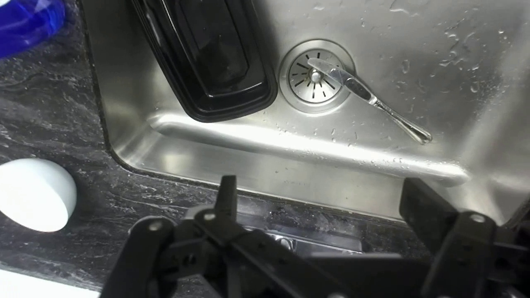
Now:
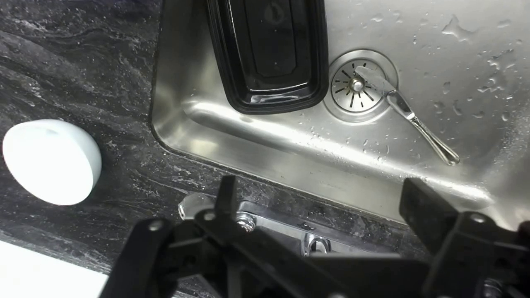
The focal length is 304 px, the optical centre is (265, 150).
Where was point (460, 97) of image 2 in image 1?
[422, 75]
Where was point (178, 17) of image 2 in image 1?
[111, 46]
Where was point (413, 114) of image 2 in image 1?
[375, 98]
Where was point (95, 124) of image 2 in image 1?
[62, 156]
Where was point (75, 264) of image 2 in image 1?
[65, 284]
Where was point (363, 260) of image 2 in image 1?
on the gripper
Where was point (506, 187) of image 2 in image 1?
[483, 160]
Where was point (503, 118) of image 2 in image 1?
[472, 90]
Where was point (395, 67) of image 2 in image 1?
[349, 53]
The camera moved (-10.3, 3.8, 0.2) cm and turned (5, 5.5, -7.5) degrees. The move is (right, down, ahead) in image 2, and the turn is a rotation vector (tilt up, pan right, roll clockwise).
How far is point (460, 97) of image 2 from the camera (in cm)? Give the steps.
Same point in image 1: (422, 75)
Lens distortion: small
Without the rotation = (422, 75) rotated by (-5, -5.5, 7.5) degrees = (391, 123)
Parallax in x = 391 - 460 = -69 px
Pixels from centre = 391 - 265 = 126 px
Depth = (focal length * move right - pixels from centre * move ahead) / parallax = (304 * (-10.3) - 126 * 0.2) / (-69) = (-3131.2 - 25.2) / (-69) = -3156.4 / (-69) = 45.7 cm
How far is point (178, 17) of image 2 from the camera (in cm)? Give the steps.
Same point in image 1: (111, 46)
Lens distortion: small
Without the rotation = (111, 46) rotated by (-5, -5.5, 7.5) degrees = (92, 49)
Parallax in x = 92 - 178 = -86 px
Pixels from centre = 92 - 265 = -173 px
Depth = (focal length * move right - pixels from centre * move ahead) / parallax = (304 * (-10.3) - (-173) * 0.2) / (-86) = (-3131.2 - (-34.6)) / (-86) = -3096.6 / (-86) = 36.0 cm
